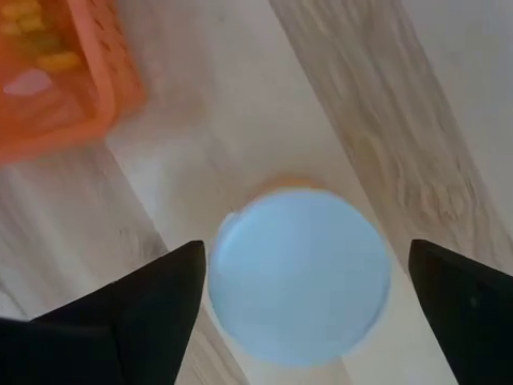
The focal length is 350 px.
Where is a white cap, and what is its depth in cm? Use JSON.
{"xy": [298, 272], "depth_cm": 8.4}
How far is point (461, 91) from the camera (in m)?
0.140
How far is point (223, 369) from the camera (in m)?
0.162
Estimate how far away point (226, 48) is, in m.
0.139
